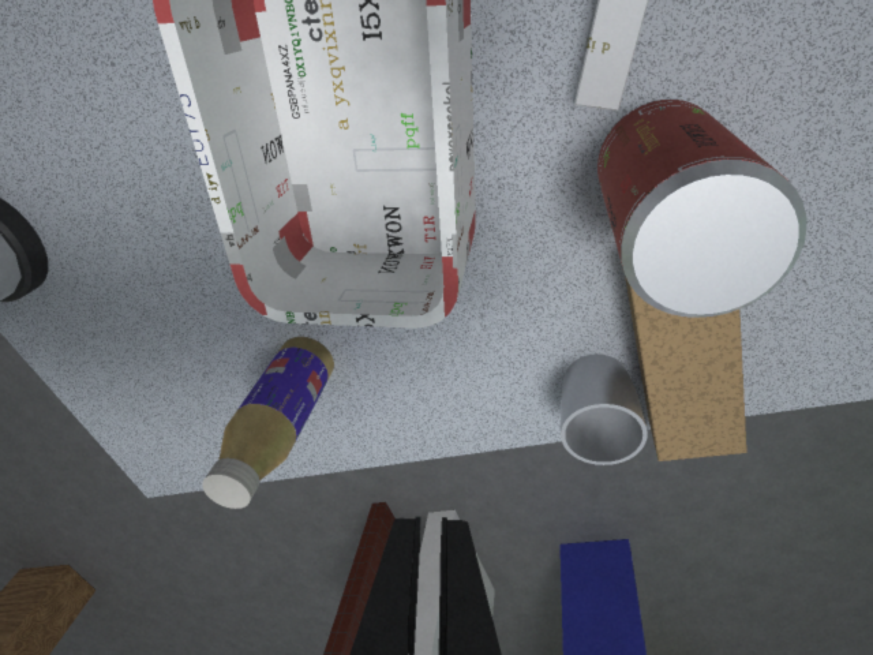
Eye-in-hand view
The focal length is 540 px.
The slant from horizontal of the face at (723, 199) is 0°.
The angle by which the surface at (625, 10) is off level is 0°.
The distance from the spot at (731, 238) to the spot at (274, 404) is 11.0 in.
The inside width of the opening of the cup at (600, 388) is 1.9 in.
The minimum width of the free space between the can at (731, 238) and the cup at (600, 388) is 4.0 in.
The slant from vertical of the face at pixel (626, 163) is 0°.
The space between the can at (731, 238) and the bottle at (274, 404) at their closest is 9.2 in.
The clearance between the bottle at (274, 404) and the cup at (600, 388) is 6.9 in.
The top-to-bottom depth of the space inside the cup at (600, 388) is 2.2 in.
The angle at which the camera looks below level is 56°.
